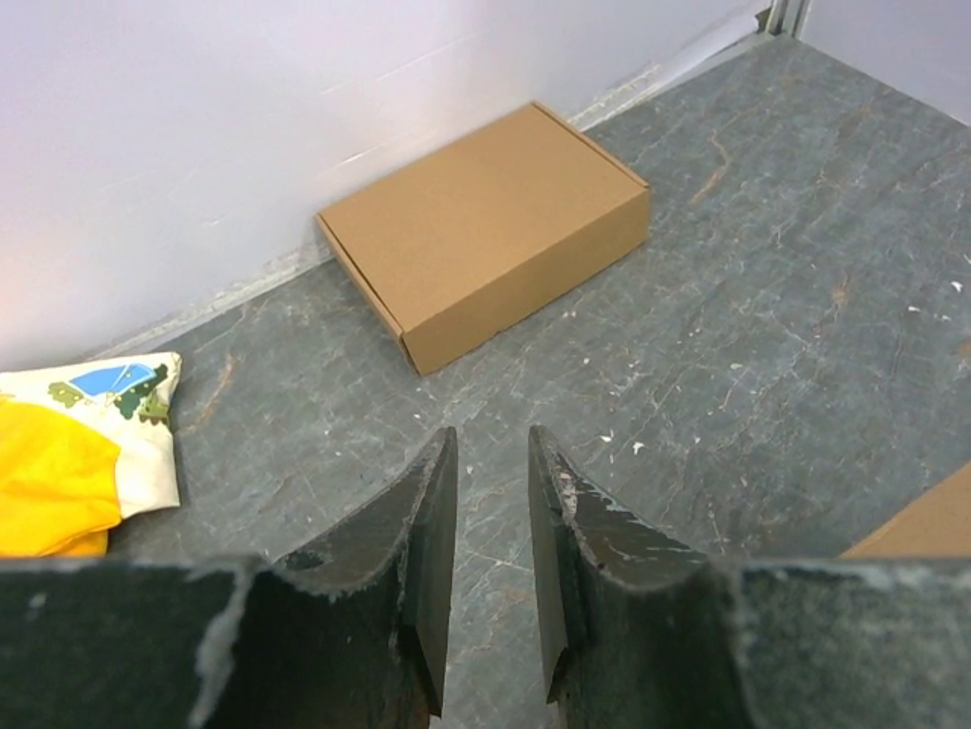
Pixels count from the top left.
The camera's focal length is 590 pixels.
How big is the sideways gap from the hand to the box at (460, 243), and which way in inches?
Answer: That's 1.0in to the left.
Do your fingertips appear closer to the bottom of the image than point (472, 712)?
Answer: No.
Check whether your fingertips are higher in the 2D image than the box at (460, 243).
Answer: No.
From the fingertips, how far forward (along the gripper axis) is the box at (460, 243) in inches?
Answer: 13.1in ahead.
